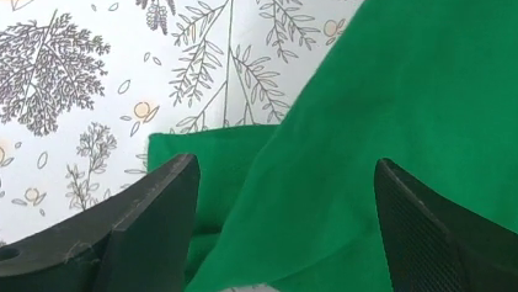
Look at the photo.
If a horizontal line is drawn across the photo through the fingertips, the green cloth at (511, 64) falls above it.
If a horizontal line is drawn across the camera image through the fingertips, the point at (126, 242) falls below it.
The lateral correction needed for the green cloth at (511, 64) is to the right.
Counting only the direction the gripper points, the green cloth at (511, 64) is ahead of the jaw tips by 8 centimeters.
